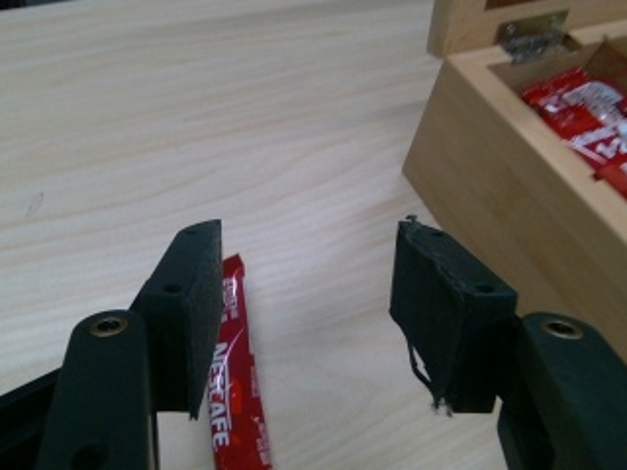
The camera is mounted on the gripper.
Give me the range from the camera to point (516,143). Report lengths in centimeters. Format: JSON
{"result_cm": 17.0}

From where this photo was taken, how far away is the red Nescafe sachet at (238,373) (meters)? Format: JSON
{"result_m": 0.165}

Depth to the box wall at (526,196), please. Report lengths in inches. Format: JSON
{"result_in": 6.8}

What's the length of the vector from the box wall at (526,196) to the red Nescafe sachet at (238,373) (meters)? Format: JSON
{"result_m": 0.132}

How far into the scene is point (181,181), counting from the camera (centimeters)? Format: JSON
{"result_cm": 23.4}

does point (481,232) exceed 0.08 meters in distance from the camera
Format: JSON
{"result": true}

